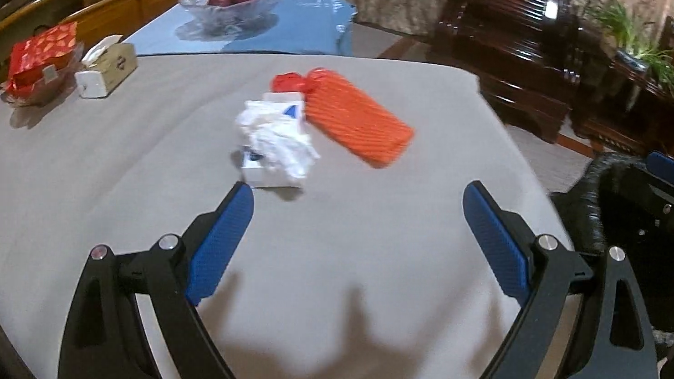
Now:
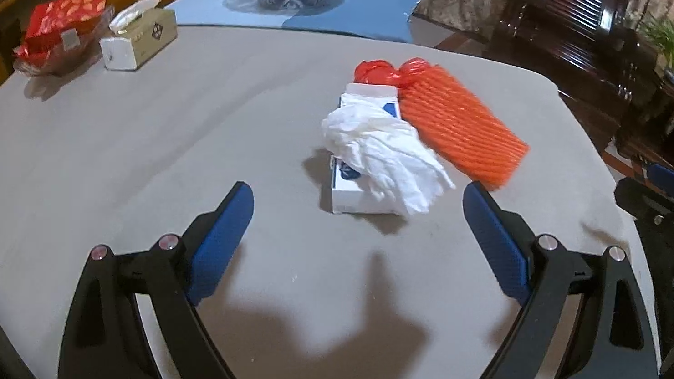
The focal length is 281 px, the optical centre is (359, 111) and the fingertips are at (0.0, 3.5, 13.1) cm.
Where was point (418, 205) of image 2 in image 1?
[295, 173]
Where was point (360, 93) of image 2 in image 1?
[272, 100]
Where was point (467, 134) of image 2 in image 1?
[358, 124]
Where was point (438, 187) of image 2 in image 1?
[308, 158]
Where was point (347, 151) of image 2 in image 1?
[249, 139]
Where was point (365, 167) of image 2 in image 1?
[260, 149]
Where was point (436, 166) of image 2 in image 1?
[305, 143]
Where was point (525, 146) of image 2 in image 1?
[411, 130]
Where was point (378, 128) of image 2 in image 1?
[269, 121]
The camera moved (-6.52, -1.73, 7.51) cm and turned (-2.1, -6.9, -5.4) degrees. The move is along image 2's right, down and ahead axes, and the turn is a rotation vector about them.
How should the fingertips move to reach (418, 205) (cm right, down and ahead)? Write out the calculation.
Match in image 1: (295, 173)
Lens distortion: small
Without the rotation = (295, 173) rotated by (2.1, 6.9, 5.4) degrees = (325, 157)
Disparity in x = 325 - 418 = -93 px
Pixels from centre = 325 - 359 = -34 px
Depth = (focal length * move right - pixels from centre * move ahead) / disparity = (281 * (-6.52) - (-34) * 7.51) / (-93) = (-1832.12 - (-255.34)) / (-93) = -1576.78 / (-93) = 17.0 cm
Right of the camera: about 3.8 cm
Down from the camera: about 6.0 cm
Offset = (right, down, depth) - fingertips = (3.8, 6.0, 17.0) - (0.0, 3.5, 13.1) = (3.8, 2.5, 3.9) cm
Between the fingers? no
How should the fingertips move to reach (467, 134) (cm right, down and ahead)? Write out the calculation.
Match in image 1: (358, 124)
Lens distortion: too large to triangulate
Depth by eye: about 25.1 cm
Right of the camera: about 10.3 cm
Down from the camera: about 2.2 cm
Offset = (right, down, depth) - fingertips = (10.3, 2.2, 25.1) - (0.0, 3.5, 13.1) = (10.3, -1.3, 12.0) cm
Between the fingers? no
